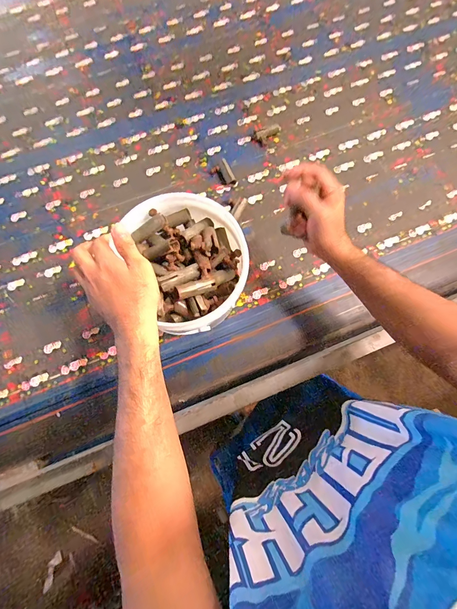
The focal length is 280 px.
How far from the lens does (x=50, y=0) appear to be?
810mm

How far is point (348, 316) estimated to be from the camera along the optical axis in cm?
56.6

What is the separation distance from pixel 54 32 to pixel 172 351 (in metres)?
0.95

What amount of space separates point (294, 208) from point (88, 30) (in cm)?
85.9

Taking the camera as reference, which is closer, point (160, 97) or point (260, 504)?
point (260, 504)

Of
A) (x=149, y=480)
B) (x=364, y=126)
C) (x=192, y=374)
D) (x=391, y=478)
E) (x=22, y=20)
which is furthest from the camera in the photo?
(x=22, y=20)

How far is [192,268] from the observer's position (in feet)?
1.31

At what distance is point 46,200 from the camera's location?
0.63m

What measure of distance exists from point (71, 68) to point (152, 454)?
0.95 m

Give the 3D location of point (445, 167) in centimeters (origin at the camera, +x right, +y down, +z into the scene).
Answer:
(50.6, -31.9, 65.4)

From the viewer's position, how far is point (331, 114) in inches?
27.43

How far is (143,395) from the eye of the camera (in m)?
0.32

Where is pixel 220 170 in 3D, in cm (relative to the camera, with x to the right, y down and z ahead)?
(-1.7, -30.1, 63.2)

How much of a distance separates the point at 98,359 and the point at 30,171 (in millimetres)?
473

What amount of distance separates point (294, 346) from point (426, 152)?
564mm

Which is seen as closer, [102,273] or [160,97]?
[102,273]

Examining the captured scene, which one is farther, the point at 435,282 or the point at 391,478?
the point at 435,282

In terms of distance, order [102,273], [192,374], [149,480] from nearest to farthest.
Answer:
[149,480] → [102,273] → [192,374]

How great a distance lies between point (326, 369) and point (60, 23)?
1.15 metres

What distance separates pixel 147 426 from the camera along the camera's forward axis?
0.31 meters

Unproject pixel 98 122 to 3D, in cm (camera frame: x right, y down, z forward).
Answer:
(-31.8, -44.4, 68.5)

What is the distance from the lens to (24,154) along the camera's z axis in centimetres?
65.9

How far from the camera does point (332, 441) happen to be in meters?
0.35
